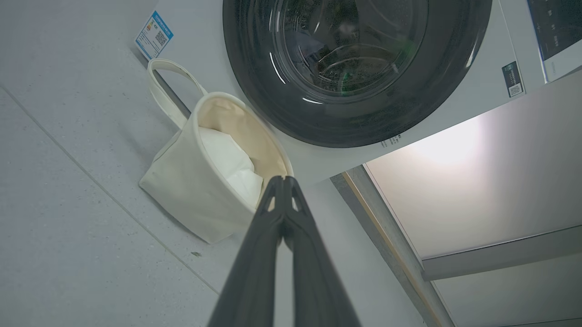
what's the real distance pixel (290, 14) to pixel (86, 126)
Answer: About 51.1 centimetres, straight-line.
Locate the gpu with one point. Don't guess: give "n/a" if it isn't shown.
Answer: n/a
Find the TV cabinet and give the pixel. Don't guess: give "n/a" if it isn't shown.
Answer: n/a
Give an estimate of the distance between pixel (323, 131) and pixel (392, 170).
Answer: Estimated: 143.5 centimetres.
